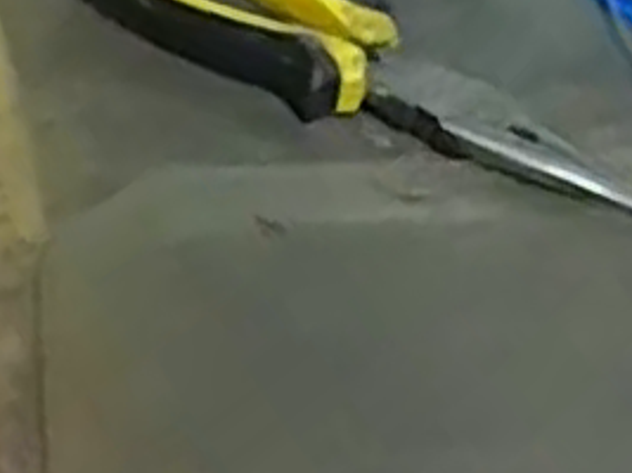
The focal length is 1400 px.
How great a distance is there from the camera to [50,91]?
16.21 inches

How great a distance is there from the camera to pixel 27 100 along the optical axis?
40.8 cm

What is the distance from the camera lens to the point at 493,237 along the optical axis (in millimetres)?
387

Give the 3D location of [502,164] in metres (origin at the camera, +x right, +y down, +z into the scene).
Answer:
(0.054, -0.021, 0.405)

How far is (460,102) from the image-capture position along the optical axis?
416 mm

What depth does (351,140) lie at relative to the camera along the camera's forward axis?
1.362 ft

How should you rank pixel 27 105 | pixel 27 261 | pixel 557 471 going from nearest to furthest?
pixel 557 471 < pixel 27 261 < pixel 27 105

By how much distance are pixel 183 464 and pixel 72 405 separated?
1.26 inches

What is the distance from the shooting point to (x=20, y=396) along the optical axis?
0.340m

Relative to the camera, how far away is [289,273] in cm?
37.0

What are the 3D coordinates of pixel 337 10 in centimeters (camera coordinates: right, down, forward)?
(0.6, -6.9, 42.3)

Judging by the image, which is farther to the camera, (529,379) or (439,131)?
(439,131)

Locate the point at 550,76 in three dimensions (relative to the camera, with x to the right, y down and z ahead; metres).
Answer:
(0.076, -0.052, 0.450)

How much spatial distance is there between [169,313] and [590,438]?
109 mm

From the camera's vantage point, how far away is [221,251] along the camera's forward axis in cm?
37.2

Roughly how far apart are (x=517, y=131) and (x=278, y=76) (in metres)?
0.072

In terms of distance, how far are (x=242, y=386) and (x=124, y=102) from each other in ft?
0.348

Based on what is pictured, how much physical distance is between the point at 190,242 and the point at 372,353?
0.194 feet

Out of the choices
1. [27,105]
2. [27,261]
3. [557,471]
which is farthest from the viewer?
[27,105]

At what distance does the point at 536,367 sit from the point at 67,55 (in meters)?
0.171

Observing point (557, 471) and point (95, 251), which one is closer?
point (557, 471)

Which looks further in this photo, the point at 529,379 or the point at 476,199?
the point at 476,199

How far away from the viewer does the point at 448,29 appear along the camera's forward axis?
1.493 feet
